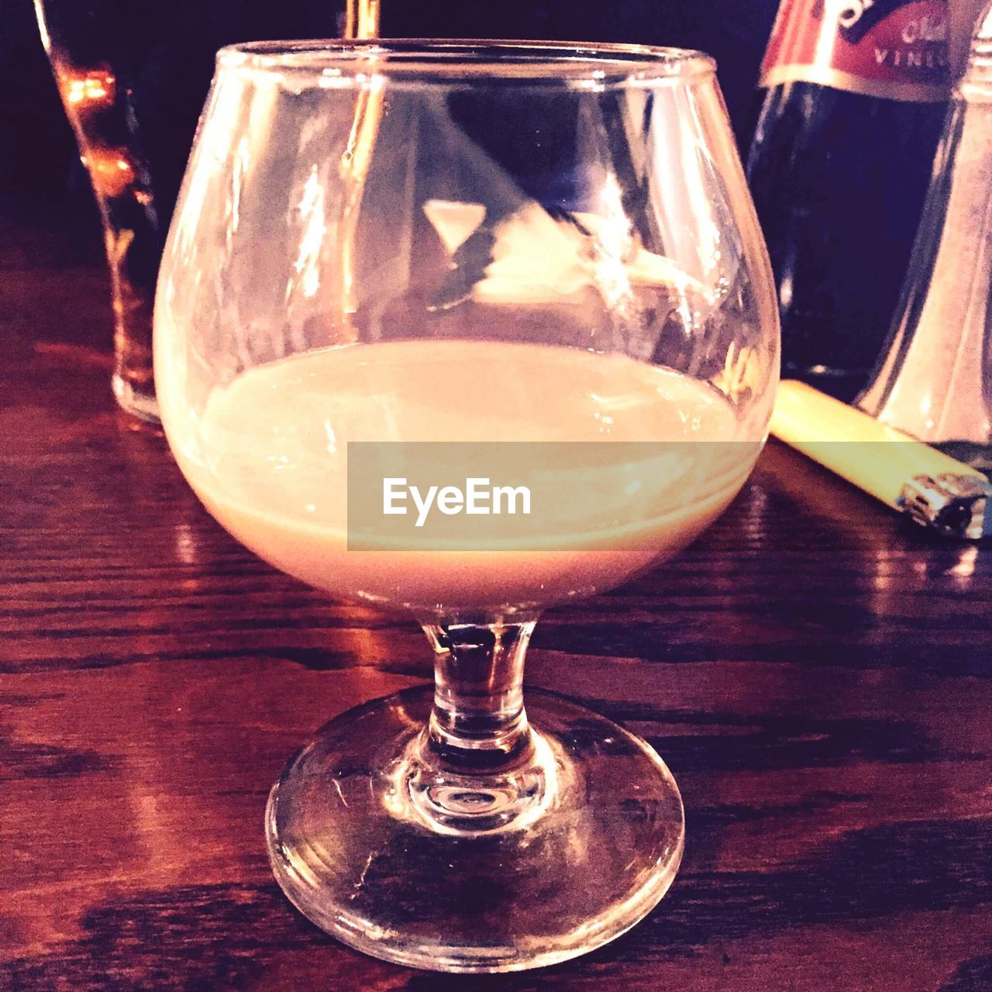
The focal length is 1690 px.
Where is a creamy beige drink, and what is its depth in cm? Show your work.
Position in the image: (454, 400)
Opposite edges: (177, 456), (748, 463)
Span in the image = sqrt((748 - 177)^2 + (463 - 456)^2) = 571 px
Physical span ≈ 7.6 cm
Distance from the camera = focal length * physical span / span in the image = 1690 * 7.6 / 571 = 22.5 cm
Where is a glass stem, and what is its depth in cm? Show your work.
Position in the image: (479, 694)
Opposite edges: (475, 768), (481, 623)
Span in the image = sqrt((481 - 475)^2 + (768 - 623)^2) = 145 px
Physical span ≈ 2.2 cm
Distance from the camera = focal length * physical span / span in the image = 1690 * 2.2 / 145 = 25.6 cm
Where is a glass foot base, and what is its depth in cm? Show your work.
Position in the image: (463, 868)
Opposite edges: (269, 838), (683, 838)
Span in the image = 683 - 269 = 414 px
Physical span ≈ 5.8 cm
Distance from the camera = focal length * physical span / span in the image = 1690 * 5.8 / 414 = 23.7 cm
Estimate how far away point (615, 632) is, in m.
0.283
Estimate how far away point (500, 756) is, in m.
0.254
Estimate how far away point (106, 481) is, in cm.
33.4
